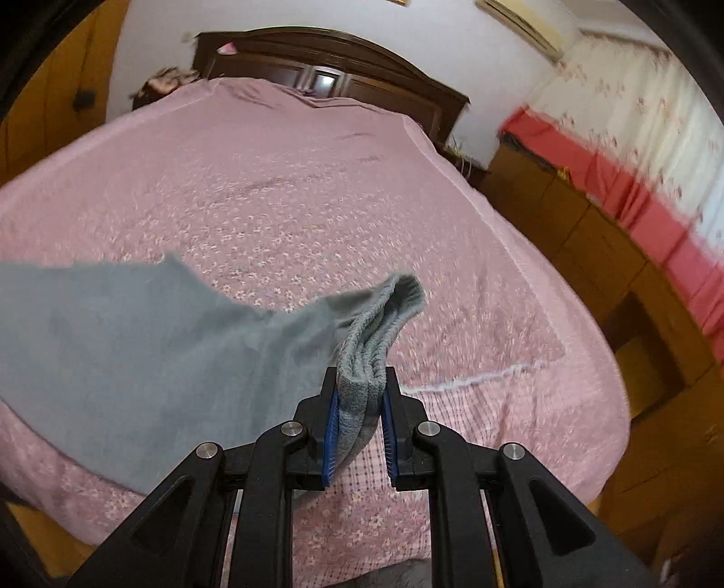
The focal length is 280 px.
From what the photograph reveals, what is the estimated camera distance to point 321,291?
0.306 meters

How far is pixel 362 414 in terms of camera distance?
0.104m

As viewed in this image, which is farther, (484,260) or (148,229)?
(484,260)

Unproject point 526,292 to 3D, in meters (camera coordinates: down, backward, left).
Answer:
(-0.021, -0.460, -0.311)

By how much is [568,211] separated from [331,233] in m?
1.681

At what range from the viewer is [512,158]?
1.808 m

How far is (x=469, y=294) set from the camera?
395 mm

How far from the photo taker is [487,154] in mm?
2016

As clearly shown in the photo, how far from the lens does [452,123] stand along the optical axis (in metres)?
1.824

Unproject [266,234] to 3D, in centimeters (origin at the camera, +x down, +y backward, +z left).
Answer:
(-9.3, -35.3, 12.9)

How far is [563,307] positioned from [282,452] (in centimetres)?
60.5

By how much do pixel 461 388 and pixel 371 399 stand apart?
211mm

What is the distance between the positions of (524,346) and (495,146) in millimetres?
2367

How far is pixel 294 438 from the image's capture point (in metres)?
0.074

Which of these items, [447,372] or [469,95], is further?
[469,95]

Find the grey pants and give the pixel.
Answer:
[135, 343]

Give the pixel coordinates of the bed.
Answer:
(316, 190)

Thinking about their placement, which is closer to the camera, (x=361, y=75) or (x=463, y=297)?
(x=463, y=297)

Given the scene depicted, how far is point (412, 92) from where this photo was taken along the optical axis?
1.643 m
